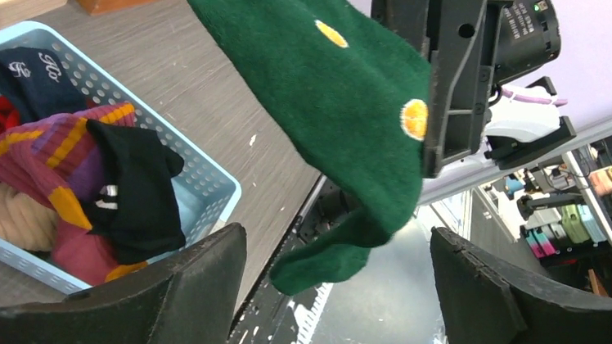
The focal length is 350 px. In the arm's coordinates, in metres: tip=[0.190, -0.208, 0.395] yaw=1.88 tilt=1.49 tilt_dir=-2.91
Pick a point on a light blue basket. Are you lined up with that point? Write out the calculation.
Light blue basket: at (206, 187)
Going straight down, the gripper lands at: (336, 226)
Error right in the picture ≈ 0.068 m (as if seen from straight overhead; perspective puts the point's pixel left of the landing spot)
Error up in the picture ≈ 0.208 m
Picture right, in the arm's axes = (cos(yaw), sin(yaw)) = (cos(1.88), sin(1.88)) = (-0.304, 0.953)
Picture up, in the arm's axes = (-sin(yaw), cos(yaw)) = (-0.953, -0.304)
Move = error right × picture right + error up × picture up = 0.068 × (-0.304, 0.953) + 0.208 × (-0.953, -0.304) = (-0.219, 0.002) m
Target = tip + move = (0.190, -0.208) + (-0.219, 0.002) = (-0.029, -0.206) m
Length of the move = √((-0.219)² + 0.002²) = 0.219 m
Lined up (within 0.02 m)? 0.219 ≥ 0.02, so no
